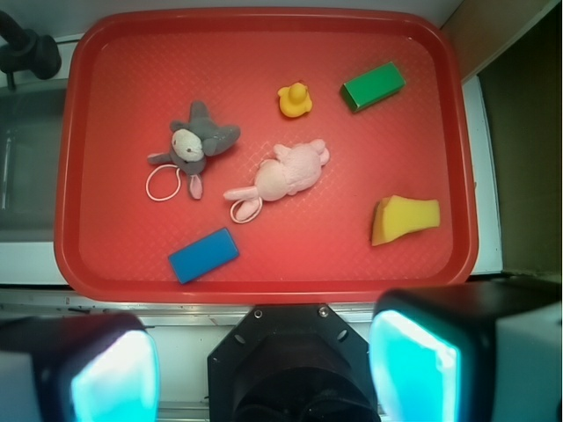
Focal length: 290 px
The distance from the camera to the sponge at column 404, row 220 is 0.258 m.
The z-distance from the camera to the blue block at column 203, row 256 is 0.260 m.
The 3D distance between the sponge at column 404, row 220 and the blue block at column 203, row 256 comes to 0.183 m.
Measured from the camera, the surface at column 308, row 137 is 0.286 m away.
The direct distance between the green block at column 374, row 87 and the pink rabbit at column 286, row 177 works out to 0.132 m.
